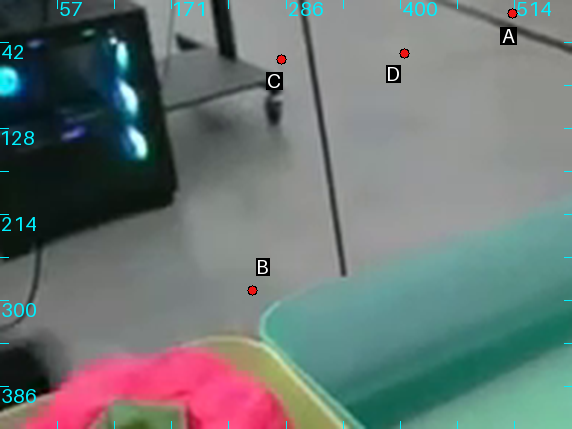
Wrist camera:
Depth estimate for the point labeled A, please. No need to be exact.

364 cm

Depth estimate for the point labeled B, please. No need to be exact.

208 cm

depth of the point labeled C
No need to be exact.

332 cm

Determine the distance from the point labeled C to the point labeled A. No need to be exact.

96 cm

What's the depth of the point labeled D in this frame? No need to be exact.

331 cm

